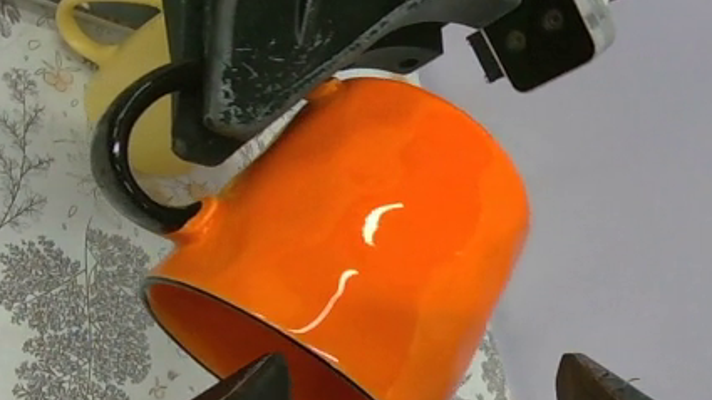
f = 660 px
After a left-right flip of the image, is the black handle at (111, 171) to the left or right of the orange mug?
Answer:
right
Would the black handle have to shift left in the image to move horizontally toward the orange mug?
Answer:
no
